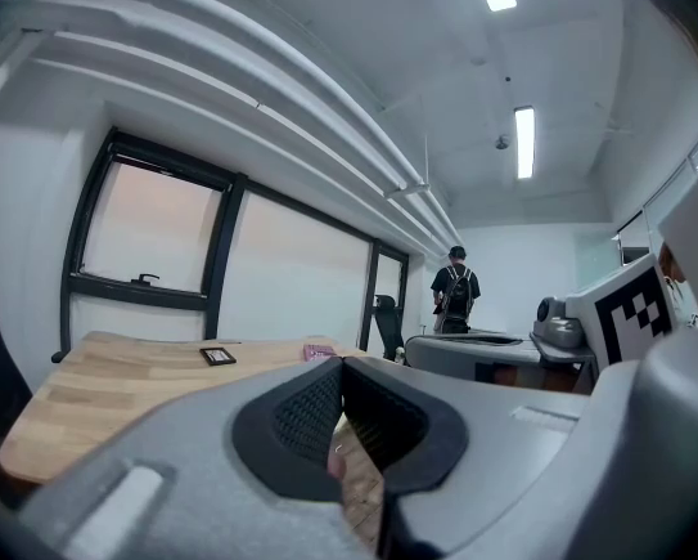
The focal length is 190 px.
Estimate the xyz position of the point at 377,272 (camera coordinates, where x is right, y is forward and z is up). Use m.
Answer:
(0.377, 2.562, 0.101)

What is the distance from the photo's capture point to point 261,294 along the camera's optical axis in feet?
4.69

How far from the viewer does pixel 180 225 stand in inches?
37.71

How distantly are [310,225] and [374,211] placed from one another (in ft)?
2.25

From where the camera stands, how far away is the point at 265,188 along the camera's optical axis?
1.31 meters

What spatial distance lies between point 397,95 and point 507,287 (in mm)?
3385

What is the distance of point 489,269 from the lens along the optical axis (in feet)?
10.24

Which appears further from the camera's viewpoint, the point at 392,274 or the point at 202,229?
the point at 392,274

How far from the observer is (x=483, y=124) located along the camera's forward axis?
1.76m

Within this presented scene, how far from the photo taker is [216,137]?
0.78m

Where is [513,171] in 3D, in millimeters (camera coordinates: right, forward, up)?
(2840, 2453, 1783)

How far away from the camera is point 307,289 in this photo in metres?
1.76

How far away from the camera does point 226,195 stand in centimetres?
110.7

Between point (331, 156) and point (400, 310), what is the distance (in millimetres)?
2478

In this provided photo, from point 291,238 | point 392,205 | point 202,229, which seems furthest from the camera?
point 392,205

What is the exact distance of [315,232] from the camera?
1787mm

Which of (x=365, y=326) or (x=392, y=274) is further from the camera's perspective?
(x=392, y=274)

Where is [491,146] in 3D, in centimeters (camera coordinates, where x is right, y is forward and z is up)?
(211.4, 209.2, 190.6)

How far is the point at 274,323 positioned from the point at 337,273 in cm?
83.2

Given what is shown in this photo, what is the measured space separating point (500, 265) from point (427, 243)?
1.51 m

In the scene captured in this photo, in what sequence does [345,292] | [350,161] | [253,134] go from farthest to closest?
1. [345,292]
2. [350,161]
3. [253,134]

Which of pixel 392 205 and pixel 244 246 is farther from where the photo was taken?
pixel 392 205

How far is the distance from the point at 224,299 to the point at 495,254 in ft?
13.35
